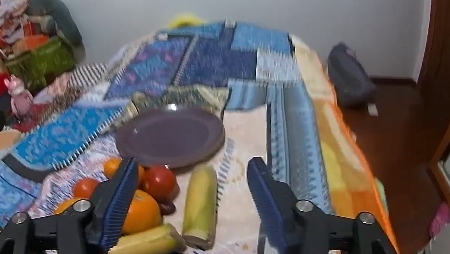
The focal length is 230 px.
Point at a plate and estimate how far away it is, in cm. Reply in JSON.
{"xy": [174, 135], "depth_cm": 41.7}
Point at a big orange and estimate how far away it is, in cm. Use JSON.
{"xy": [143, 215], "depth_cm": 23.0}
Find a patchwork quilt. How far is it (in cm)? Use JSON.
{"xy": [259, 78], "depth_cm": 55.4}
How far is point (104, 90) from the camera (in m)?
0.636
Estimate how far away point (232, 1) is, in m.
1.360
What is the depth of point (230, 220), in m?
0.246
